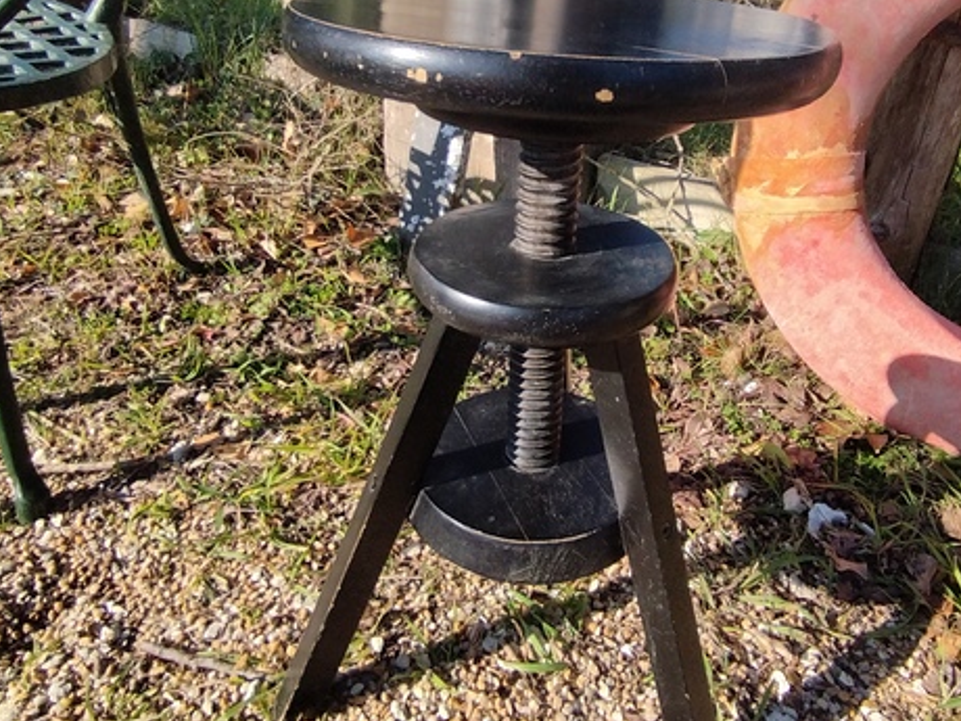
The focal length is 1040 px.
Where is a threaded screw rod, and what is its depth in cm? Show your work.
Location: (544, 243)
Edges: (531, 469), (552, 143)
Apparent span = √((552 - 531)² + (469 - 143)²) = 327 px
True span ≈ 21.0 cm
Depth = focal length · true span / apparent span = 1040 · 21.0 / 327 = 66.8 cm
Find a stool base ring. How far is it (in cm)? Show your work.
Location: (519, 500)
Edges: (427, 471), (619, 529)
Apparent span = √((619 - 427)² + (529 - 471)²) = 201 px
True span ≈ 14.4 cm
Depth = focal length · true span / apparent span = 1040 · 14.4 / 201 = 74.5 cm
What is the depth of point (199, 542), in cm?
90.1
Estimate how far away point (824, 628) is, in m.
0.876
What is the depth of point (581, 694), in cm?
79.9
